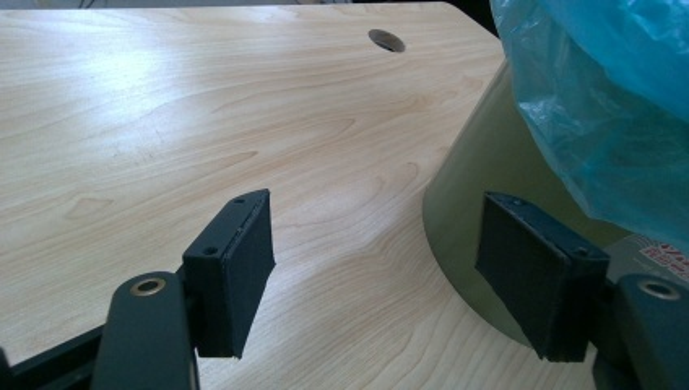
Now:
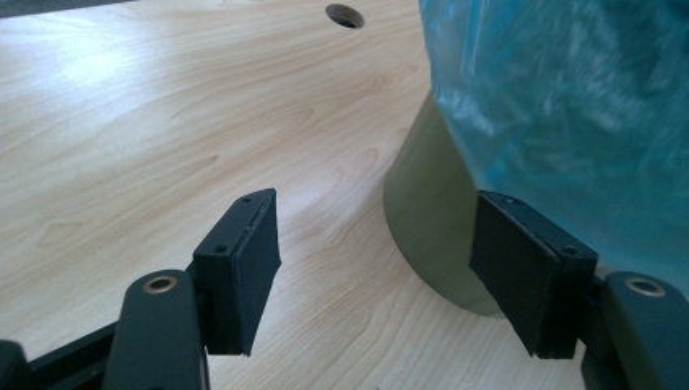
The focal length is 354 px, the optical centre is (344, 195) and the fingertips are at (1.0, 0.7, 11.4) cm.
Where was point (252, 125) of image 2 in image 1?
[293, 127]
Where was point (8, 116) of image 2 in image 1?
[57, 92]
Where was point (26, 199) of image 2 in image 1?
[61, 170]
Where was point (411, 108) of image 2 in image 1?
[453, 128]
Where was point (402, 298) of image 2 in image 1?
[445, 318]
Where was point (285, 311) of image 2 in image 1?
[318, 317]
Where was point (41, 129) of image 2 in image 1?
[86, 107]
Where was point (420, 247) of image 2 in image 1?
[462, 268]
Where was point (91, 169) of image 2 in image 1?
[130, 150]
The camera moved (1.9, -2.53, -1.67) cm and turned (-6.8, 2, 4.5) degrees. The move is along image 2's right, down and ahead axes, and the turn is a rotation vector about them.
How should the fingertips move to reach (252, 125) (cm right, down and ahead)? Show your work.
Match in image 1: (293, 127)
Lens distortion: small
Without the rotation = (293, 127) rotated by (6.8, -2, -4.5) degrees = (272, 87)
Parallax in y = 87 - 125 = -38 px
Pixels from centre = 87 - 195 = -108 px
Depth = (focal length * move down - pixels from centre * move ahead) / parallax = (354 * (-2.53) - (-108) * (-1.67)) / (-38) = (-895.62 - 180.36) / (-38) = -1075.98 / (-38) = 28.3 cm
Right of the camera = (x - centre x) * depth / focal length = (252 - 344) * 28.3 / 354 = -7.4 cm
Down from the camera = (y - centre y) * depth / focal length = (125 - 195) * 28.3 / 354 = -5.6 cm
Offset = (right, down, depth) - fingertips = (-7.4, -5.6, 28.3) - (1.0, 0.7, 11.4) = (-8.4, -6.3, 16.9) cm
Would closing now pinch that exact spot? no
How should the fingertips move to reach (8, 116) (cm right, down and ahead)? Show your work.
Match in image 1: (57, 92)
Lens distortion: small
Without the rotation = (57, 92) rotated by (6.8, -2, -4.5) degrees = (14, 66)
Parallax in y = 66 - 116 = -50 px
Pixels from centre = 66 - 195 = -129 px
Depth = (focal length * move down - pixels from centre * move ahead) / parallax = (354 * (-2.53) - (-129) * (-1.67)) / (-50) = (-895.62 - 215.43) / (-50) = -1111.05 / (-50) = 22.2 cm
Right of the camera ~ -21.3 cm
Down from the camera ~ -5.0 cm
Offset = (right, down, depth) - fingertips = (-21.3, -5.0, 22.2) - (1.0, 0.7, 11.4) = (-22.3, -5.7, 10.8) cm
Would closing now pinch that exact spot? no
